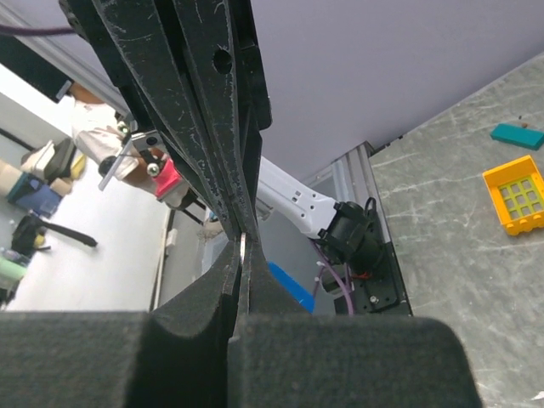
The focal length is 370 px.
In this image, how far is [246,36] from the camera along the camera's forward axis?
15.9cm

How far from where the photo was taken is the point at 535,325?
0.45m

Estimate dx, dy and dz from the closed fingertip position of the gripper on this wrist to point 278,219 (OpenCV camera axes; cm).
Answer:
(2.6, 2.1, 76.8)

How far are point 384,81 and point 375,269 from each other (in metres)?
0.37

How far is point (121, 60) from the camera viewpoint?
141 mm

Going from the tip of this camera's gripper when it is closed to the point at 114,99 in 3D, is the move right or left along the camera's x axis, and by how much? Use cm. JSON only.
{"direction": "left", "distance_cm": 30.0}

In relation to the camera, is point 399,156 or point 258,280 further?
point 399,156

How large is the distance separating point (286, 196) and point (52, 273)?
231.9 centimetres

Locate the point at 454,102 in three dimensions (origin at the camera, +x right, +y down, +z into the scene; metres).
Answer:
(0.371, -0.208, 0.761)

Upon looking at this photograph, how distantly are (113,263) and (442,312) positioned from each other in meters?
2.56

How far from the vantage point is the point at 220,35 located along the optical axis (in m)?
0.14

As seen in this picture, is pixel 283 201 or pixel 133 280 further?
pixel 133 280

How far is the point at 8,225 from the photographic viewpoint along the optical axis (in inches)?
95.89

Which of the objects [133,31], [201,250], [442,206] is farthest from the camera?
[201,250]

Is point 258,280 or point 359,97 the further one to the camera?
point 359,97

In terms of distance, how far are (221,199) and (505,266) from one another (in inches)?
19.62

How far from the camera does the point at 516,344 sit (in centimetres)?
45.2

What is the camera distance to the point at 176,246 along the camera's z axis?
2.97 metres

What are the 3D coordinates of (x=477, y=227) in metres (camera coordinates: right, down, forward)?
(0.309, 0.035, 0.564)

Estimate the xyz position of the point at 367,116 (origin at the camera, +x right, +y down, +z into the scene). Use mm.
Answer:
(203, -186, 791)

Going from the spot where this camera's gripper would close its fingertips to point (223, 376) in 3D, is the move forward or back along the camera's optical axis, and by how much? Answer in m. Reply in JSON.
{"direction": "back", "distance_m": 0.089}

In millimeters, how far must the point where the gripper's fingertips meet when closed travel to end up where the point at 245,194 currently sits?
22

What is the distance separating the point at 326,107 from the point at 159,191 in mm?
941

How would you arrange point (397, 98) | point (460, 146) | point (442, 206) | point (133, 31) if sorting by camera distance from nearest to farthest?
1. point (133, 31)
2. point (442, 206)
3. point (460, 146)
4. point (397, 98)

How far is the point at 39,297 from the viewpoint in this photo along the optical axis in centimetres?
218.4

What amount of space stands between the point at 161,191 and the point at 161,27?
4.692 ft

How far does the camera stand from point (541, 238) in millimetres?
497
